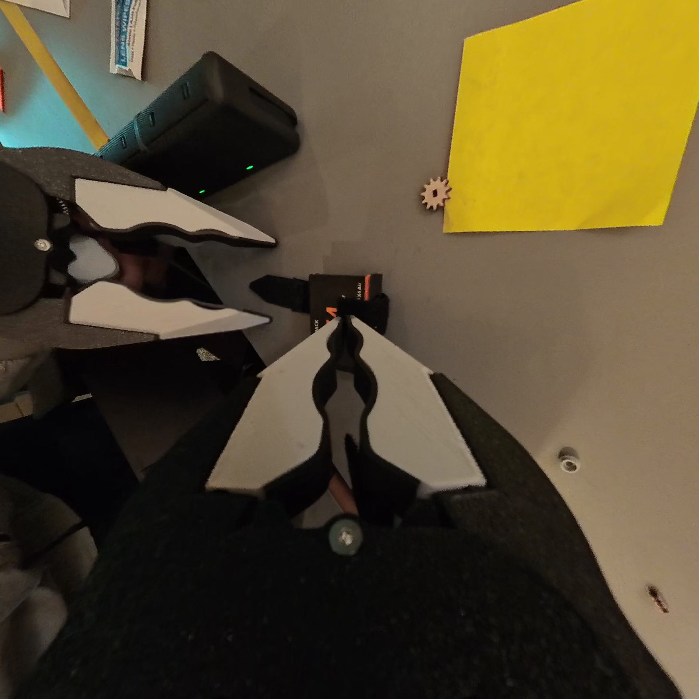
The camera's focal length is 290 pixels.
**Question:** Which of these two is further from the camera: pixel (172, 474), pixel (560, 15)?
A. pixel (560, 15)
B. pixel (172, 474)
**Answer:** A

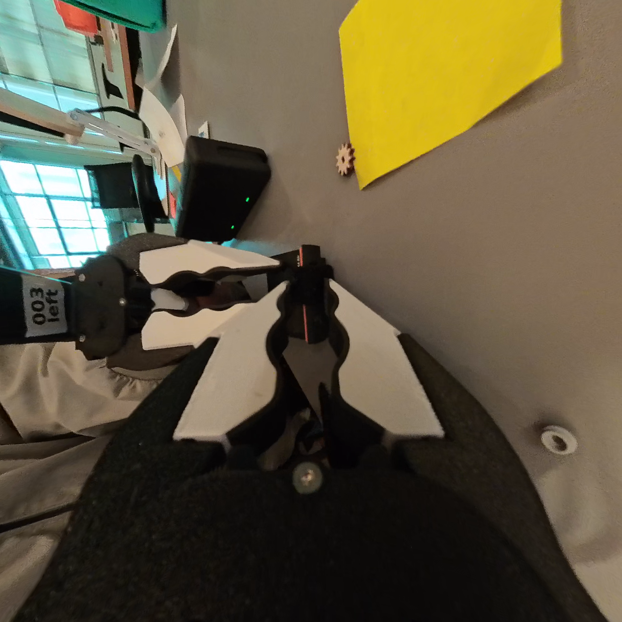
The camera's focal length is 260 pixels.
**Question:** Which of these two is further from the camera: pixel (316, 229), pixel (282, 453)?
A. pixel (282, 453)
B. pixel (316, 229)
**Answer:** A

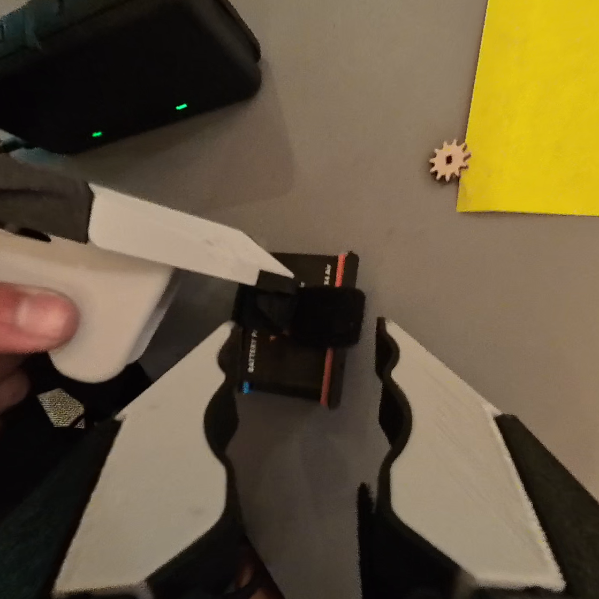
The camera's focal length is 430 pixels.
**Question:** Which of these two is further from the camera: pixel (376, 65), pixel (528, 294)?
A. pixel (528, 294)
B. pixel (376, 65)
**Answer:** B

